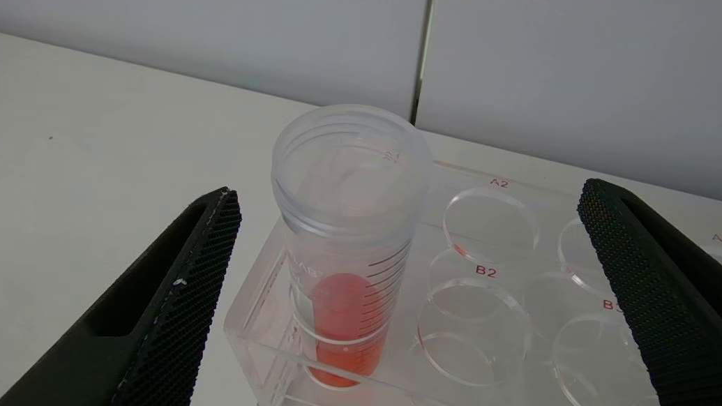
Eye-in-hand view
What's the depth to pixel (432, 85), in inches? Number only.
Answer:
10.5
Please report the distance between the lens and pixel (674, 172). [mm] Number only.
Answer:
263
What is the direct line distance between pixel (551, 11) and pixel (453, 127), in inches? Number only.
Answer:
3.4
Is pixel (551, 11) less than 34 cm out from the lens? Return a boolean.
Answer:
True
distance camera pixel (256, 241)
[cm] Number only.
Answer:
22.2
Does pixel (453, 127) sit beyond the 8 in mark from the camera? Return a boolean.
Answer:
True
